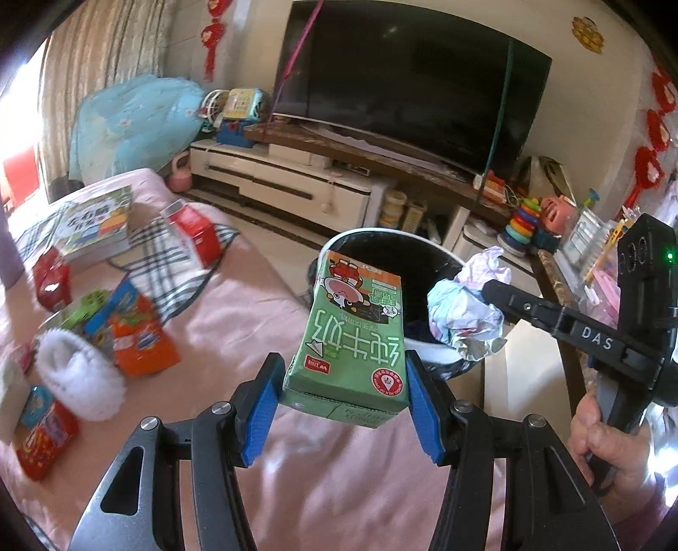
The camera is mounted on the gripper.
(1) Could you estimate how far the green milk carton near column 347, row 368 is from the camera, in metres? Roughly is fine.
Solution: Roughly 0.10 metres from the viewpoint.
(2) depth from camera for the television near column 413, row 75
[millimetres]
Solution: It's 781 millimetres away.
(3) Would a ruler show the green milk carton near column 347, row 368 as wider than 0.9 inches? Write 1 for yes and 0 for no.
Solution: 1
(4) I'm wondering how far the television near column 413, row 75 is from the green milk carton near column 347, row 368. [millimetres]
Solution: They're about 1182 millimetres apart.
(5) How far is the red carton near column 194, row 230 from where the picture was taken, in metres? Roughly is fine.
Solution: Roughly 0.24 metres.
